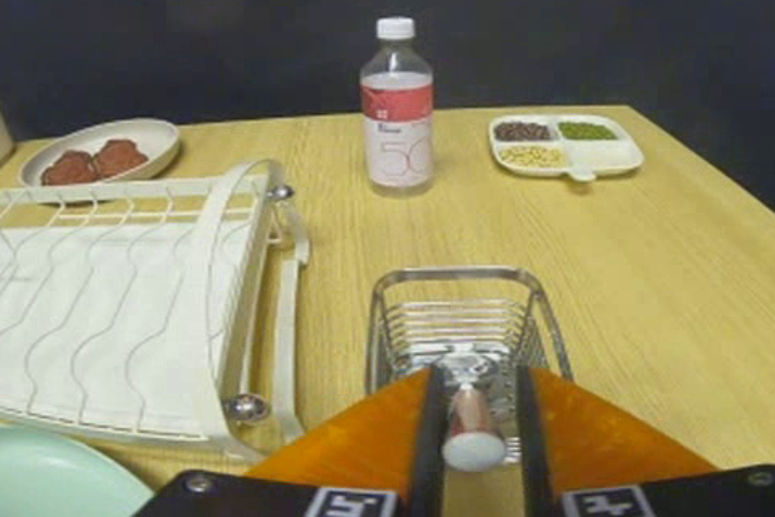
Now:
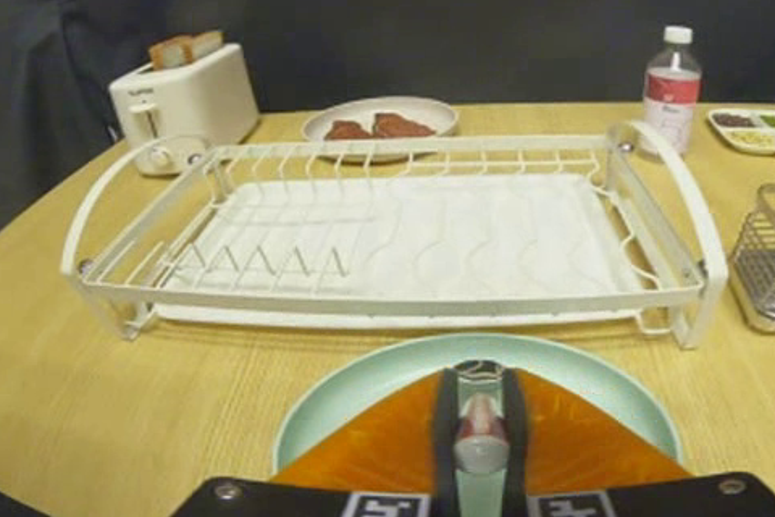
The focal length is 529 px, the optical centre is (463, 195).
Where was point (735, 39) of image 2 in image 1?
[547, 27]
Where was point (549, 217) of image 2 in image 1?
[204, 281]
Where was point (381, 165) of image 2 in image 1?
[83, 206]
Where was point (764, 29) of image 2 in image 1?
[585, 15]
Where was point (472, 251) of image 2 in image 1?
[102, 327]
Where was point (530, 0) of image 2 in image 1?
out of view
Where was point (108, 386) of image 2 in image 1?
out of view
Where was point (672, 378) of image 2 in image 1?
out of view
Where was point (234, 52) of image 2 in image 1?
out of view
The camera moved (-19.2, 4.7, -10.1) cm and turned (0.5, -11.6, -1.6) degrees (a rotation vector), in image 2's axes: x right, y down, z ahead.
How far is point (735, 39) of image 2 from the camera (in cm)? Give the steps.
In image 1: (547, 27)
Lens distortion: too large to triangulate
Estimated depth ≈ 76.5 cm
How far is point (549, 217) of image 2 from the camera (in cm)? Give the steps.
In image 1: (204, 281)
Lens distortion: too large to triangulate
Estimated depth ≈ 47.1 cm
